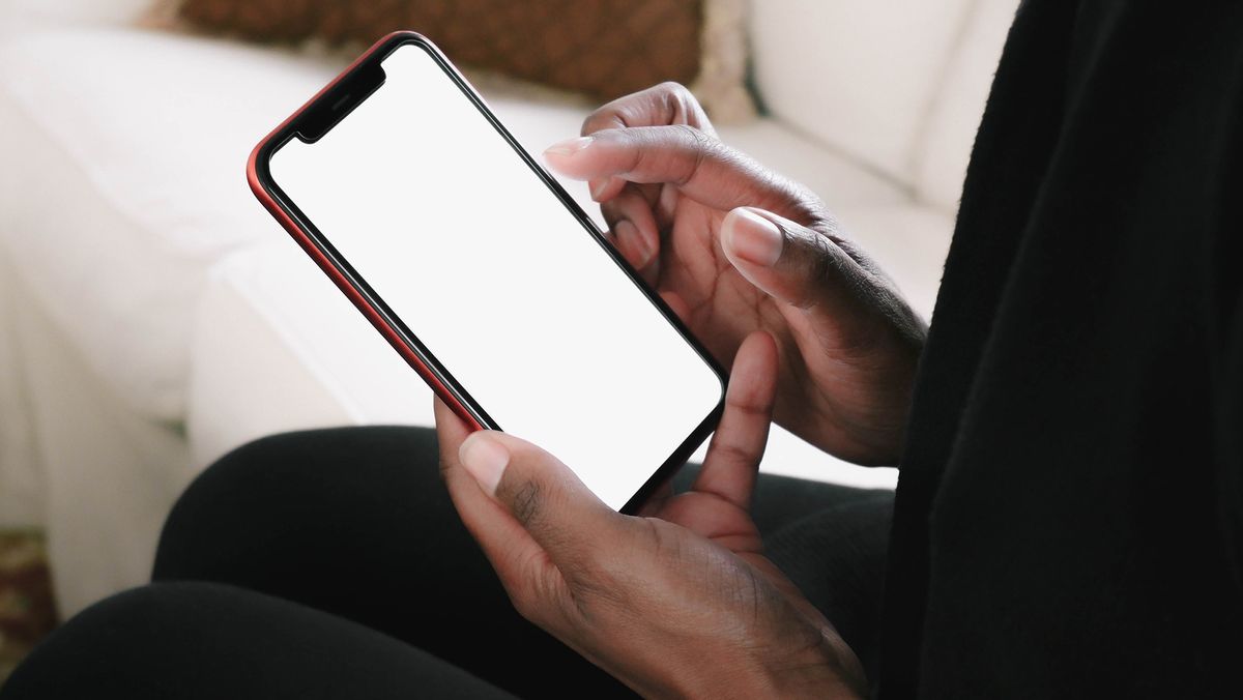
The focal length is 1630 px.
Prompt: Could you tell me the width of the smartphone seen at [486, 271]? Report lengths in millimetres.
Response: Approximately 64 millimetres.

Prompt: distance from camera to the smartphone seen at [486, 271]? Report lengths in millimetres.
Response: Approximately 457 millimetres.

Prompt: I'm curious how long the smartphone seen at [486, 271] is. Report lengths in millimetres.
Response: Approximately 145 millimetres.

